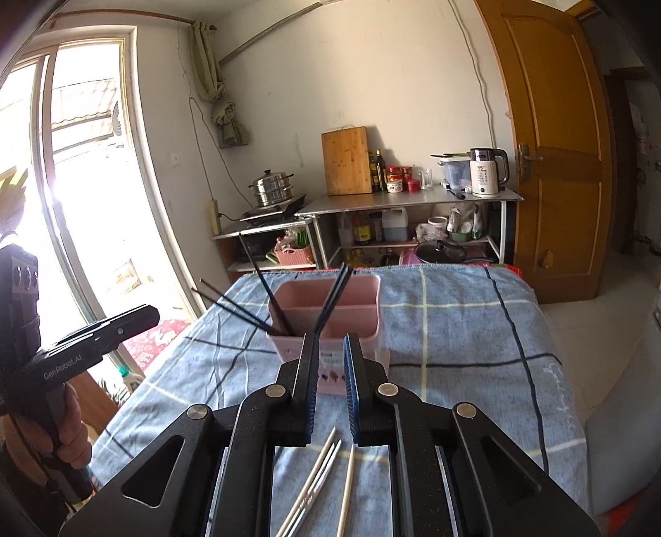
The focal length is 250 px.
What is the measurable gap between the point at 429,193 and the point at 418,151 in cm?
36.2

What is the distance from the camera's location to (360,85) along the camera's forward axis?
4.181 ft

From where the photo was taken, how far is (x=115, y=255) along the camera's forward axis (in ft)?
9.27

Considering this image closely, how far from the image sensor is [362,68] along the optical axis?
120.7 centimetres

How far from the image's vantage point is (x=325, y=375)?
1.093ft

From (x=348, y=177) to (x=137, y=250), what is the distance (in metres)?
3.18

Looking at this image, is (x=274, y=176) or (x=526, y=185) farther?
(x=274, y=176)

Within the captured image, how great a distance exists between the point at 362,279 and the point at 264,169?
171.1 centimetres

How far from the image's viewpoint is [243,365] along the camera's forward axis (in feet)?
1.40

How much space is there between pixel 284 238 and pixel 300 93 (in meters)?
1.03

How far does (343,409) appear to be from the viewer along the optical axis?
31.3 centimetres

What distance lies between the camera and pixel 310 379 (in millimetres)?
87

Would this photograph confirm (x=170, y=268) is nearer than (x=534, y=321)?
No

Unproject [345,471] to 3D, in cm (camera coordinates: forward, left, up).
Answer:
(23.0, -1.9, -22.4)

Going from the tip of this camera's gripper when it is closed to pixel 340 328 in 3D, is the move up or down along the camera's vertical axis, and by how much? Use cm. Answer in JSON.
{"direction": "down", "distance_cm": 3.1}

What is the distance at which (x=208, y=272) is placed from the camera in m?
1.57

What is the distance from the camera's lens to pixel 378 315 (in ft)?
0.97

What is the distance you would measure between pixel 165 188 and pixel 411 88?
5.270 feet

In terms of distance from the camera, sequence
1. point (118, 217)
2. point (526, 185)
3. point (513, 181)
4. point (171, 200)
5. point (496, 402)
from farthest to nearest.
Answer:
1. point (118, 217)
2. point (171, 200)
3. point (513, 181)
4. point (526, 185)
5. point (496, 402)

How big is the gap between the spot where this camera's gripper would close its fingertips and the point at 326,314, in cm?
14.1

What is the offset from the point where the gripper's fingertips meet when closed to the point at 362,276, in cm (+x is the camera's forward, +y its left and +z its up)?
(21.9, -4.5, 3.8)

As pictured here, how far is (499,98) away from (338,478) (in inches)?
74.26

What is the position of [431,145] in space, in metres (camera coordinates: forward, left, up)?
(1.338, -0.642, 0.820)

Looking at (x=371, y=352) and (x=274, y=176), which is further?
(x=274, y=176)

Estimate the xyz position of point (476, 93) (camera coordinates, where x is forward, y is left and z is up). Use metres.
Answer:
(1.056, -0.911, 1.137)

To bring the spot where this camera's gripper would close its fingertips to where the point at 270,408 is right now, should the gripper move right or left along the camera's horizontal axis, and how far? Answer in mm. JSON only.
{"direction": "left", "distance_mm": 19}

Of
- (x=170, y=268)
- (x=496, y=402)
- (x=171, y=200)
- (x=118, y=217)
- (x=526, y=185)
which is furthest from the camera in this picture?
(x=118, y=217)
